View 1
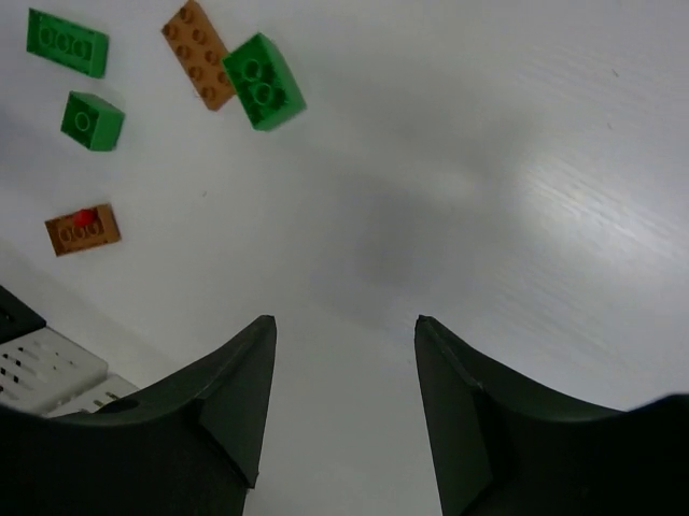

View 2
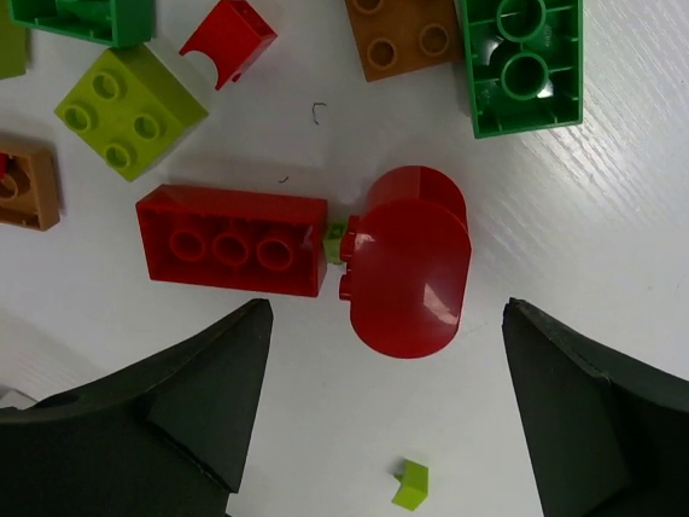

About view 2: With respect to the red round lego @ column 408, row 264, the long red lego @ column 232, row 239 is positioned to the left in the frame.
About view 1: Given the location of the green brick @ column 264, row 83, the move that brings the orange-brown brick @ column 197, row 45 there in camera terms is 4.9 cm right, 3.4 cm down and 2.0 cm back.
